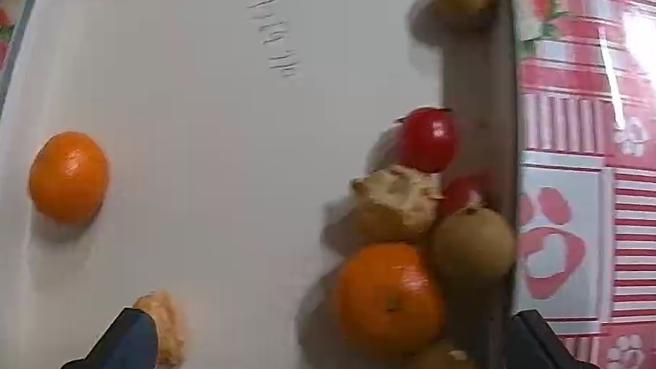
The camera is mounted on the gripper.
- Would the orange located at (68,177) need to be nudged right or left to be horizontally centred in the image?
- right
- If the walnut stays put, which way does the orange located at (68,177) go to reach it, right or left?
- right
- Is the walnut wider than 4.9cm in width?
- no
